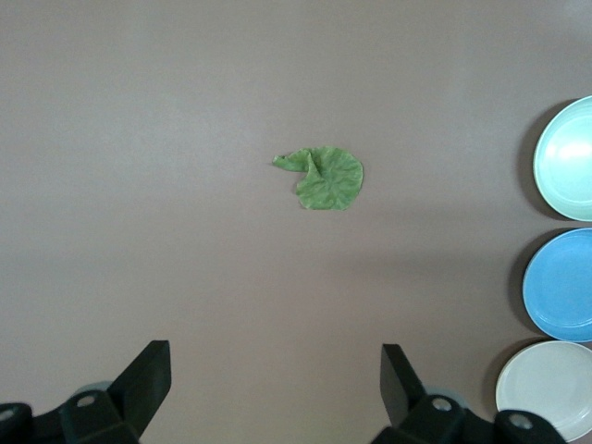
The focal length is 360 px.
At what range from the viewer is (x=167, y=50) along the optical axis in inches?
22.46

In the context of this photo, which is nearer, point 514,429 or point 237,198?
point 514,429

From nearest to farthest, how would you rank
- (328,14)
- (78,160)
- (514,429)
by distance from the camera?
1. (514,429)
2. (328,14)
3. (78,160)

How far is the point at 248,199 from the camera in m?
0.603

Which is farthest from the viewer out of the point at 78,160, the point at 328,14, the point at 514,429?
the point at 78,160

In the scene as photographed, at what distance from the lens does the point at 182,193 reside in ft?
1.978

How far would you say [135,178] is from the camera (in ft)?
1.969

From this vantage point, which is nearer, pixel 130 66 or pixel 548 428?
pixel 548 428

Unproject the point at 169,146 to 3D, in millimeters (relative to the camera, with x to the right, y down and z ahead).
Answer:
(-214, -131, 592)

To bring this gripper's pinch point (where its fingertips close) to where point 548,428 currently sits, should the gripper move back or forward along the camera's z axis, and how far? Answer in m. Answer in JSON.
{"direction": "back", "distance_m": 0.070}

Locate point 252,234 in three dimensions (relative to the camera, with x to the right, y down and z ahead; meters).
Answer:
(-0.080, 0.014, 0.611)

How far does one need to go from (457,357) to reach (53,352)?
0.732m

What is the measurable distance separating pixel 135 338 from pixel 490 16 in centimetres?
80.1

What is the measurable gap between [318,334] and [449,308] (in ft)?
0.765

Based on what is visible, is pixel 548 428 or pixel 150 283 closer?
pixel 548 428

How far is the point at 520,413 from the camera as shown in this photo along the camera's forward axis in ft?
0.321

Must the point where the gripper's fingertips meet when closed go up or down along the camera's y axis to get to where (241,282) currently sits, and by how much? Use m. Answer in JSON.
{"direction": "down", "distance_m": 0.036}

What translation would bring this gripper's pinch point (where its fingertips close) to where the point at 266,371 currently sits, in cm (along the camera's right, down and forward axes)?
(-4.8, 20.1, 48.2)

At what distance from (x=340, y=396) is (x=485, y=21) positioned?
0.674 metres

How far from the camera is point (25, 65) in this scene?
57.7 centimetres

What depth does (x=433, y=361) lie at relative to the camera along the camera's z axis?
63.9 centimetres

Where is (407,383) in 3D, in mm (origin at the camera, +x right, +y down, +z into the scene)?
(36, 52, 117)

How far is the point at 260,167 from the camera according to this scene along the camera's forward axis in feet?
1.953

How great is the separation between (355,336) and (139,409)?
21.72 inches

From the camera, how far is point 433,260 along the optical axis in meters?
0.614

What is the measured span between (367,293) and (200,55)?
0.483m

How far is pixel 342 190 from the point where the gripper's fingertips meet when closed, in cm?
45.4
